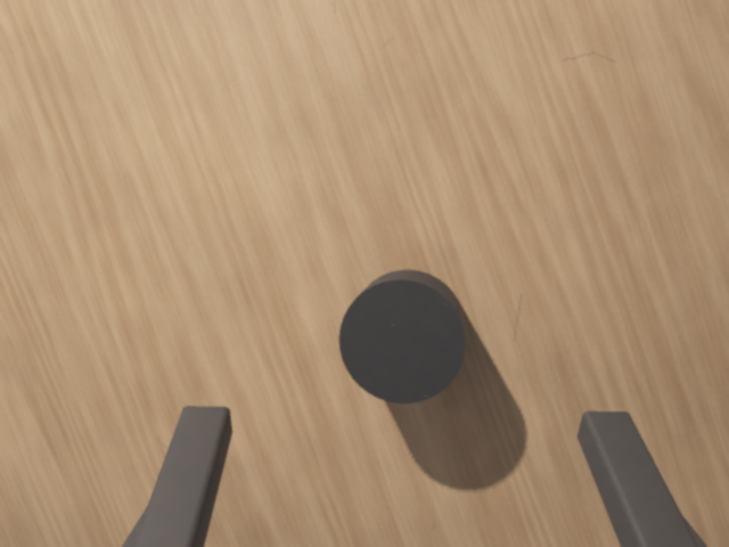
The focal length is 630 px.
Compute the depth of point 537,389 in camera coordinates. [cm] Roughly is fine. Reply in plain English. Seen from the camera, point 537,389 lies at a depth of 21cm.
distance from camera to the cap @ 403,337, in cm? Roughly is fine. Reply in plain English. The cap @ 403,337 sits 19cm from the camera.
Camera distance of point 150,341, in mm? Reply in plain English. From where the picture was taken, point 150,341 is about 228mm away.
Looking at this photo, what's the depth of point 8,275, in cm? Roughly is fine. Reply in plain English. From where the picture was taken, point 8,275 is about 23cm away.
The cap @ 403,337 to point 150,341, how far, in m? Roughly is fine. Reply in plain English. The Euclidean distance from the cap @ 403,337 to point 150,341 measures 0.10m.
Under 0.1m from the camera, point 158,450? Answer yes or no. No
